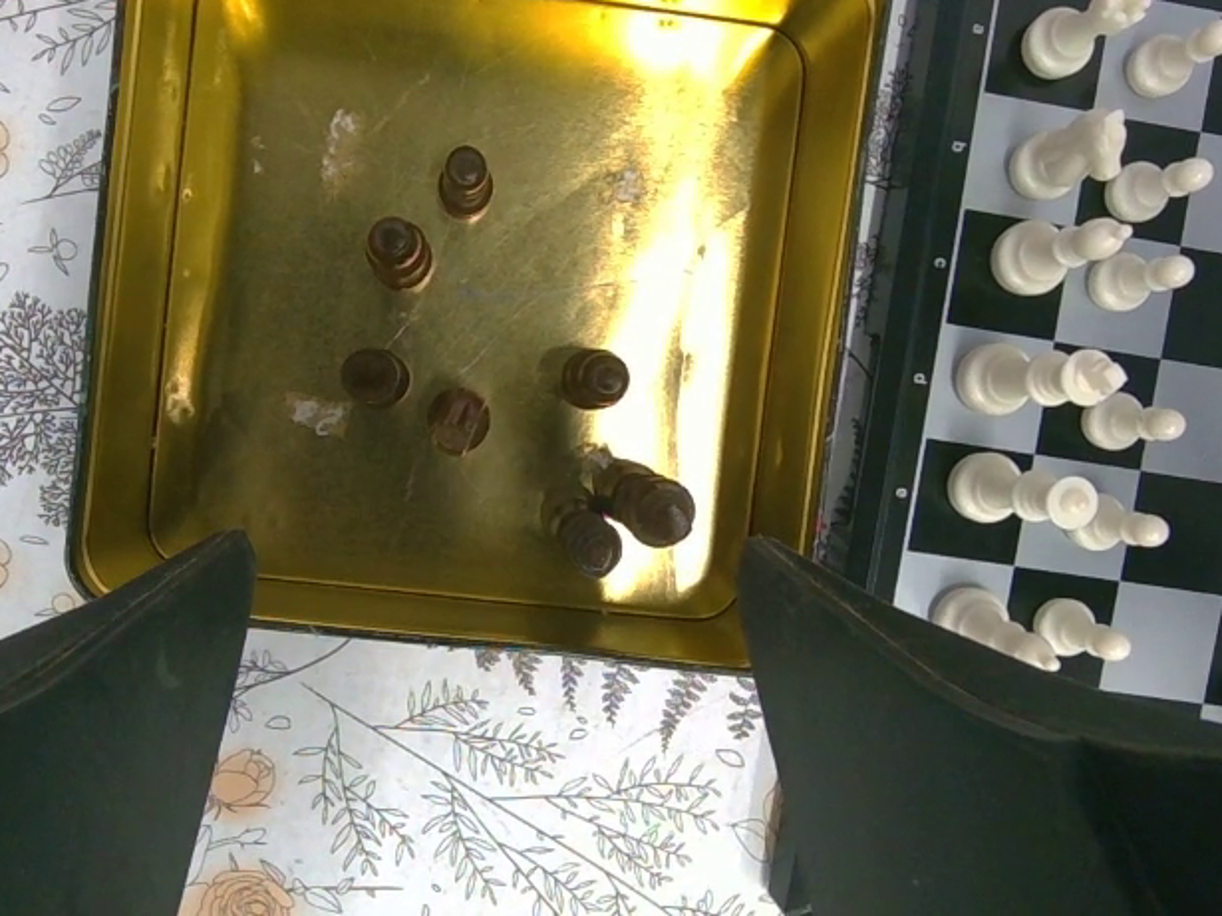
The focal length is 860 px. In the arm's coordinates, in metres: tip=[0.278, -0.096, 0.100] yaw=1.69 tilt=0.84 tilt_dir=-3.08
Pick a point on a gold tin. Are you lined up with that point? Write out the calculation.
Gold tin: at (161, 261)
Going straight down, the gripper lands at: (480, 504)
Offset right in the image ~ -0.082 m
Offset up in the image ~ 0.063 m
Image right, in the arm's axes = (cos(yaw), sin(yaw)) = (cos(1.69), sin(1.69)) = (-0.119, 0.993)
Image up, in the arm's axes = (-sin(yaw), cos(yaw)) = (-0.993, -0.119)
Move = offset right * image right + offset up * image up = -0.082 * (-0.119, 0.993) + 0.063 * (-0.993, -0.119) = (-0.053, -0.089) m
New position = tip + move = (0.278, -0.096) + (-0.053, -0.089) = (0.225, -0.185) m
Distance to move = sqrt((-0.053)**2 + (-0.089)**2) = 0.104 m
Lined up (within 0.02 m)? 0.104 >= 0.02, so no
